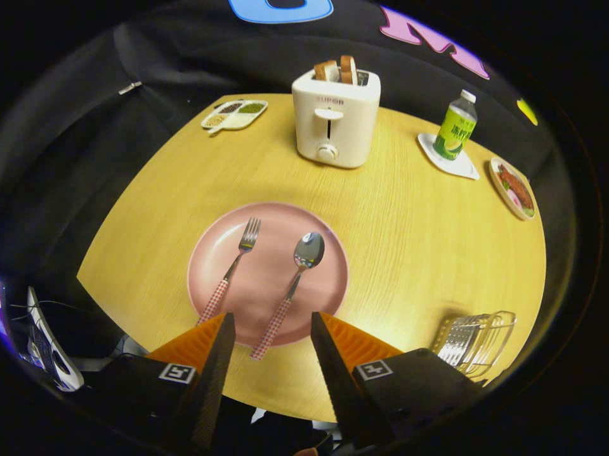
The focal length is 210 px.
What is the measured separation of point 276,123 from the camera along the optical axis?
1.477ft

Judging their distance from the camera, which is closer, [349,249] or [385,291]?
[385,291]

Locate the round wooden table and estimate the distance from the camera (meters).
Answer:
(413, 247), 0.277 meters

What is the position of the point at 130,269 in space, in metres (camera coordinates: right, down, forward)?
(-0.316, 0.086, 0.276)

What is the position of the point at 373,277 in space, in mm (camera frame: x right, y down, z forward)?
(93, 74, 260)

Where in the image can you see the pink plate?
[325, 279]

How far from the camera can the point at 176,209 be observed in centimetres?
33.3

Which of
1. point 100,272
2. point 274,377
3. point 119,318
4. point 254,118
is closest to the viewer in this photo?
point 274,377

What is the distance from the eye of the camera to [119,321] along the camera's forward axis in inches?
8.80

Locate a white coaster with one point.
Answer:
(449,166)

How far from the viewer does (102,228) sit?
326mm

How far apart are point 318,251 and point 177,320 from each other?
0.784ft

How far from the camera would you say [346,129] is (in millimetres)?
270

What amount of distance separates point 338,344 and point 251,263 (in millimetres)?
198

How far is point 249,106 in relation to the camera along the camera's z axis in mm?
488

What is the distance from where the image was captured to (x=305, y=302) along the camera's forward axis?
9.52 inches

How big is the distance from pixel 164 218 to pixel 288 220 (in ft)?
0.781

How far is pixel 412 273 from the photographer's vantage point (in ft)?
0.848

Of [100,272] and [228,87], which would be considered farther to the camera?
[228,87]

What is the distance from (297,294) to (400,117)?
57.1cm
